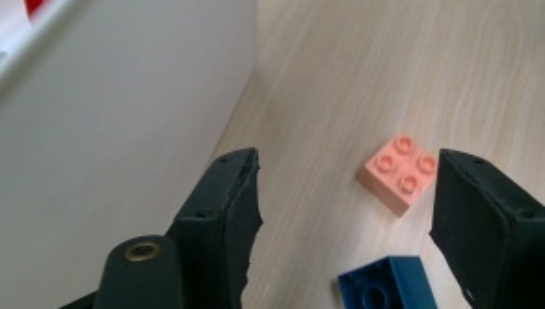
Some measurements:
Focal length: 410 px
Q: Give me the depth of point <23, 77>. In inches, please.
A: Close to 3.2 inches.
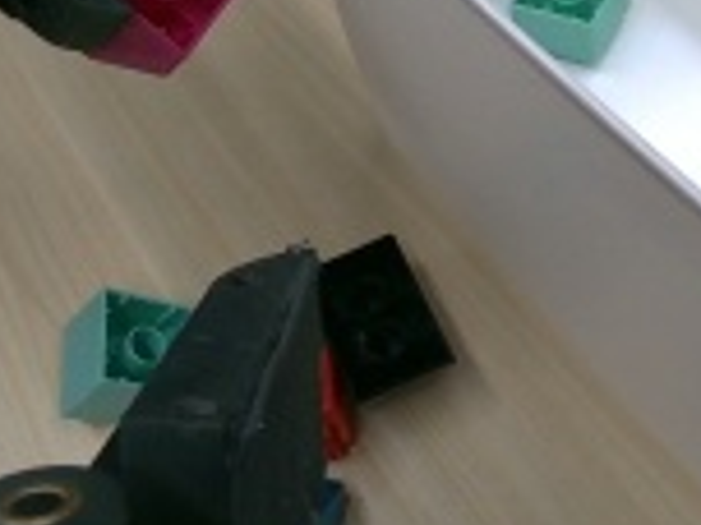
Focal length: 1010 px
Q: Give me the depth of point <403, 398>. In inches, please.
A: Close to 12.1 inches.
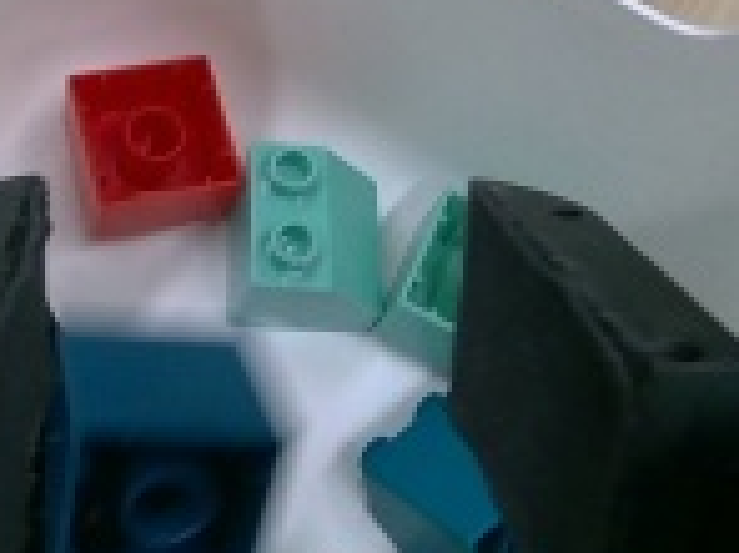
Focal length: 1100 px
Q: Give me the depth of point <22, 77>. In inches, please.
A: Close to 9.3 inches.
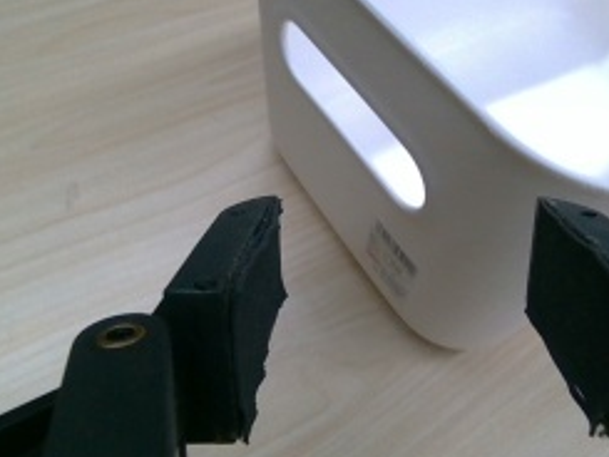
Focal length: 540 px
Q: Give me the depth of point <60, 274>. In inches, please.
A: Close to 10.2 inches.
